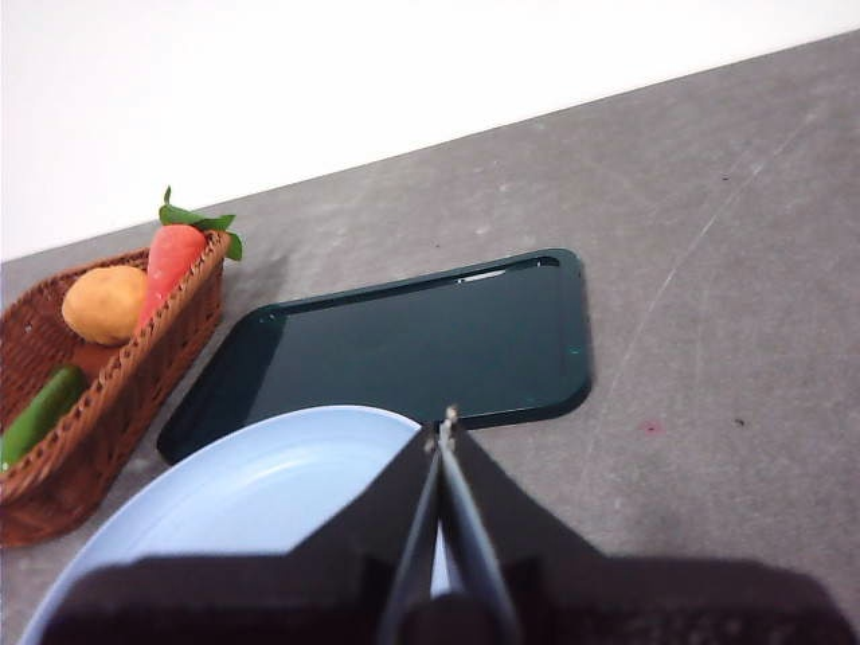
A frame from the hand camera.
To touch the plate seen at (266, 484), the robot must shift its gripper nine centimetres to the left, twelve centimetres down and fifteen centimetres forward.
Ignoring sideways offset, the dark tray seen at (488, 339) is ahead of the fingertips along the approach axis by twenty-two centimetres.
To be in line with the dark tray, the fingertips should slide three centimetres to the right.
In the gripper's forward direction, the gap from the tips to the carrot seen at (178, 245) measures thirty-three centimetres.
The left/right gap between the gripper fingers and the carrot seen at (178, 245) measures twenty centimetres to the left.
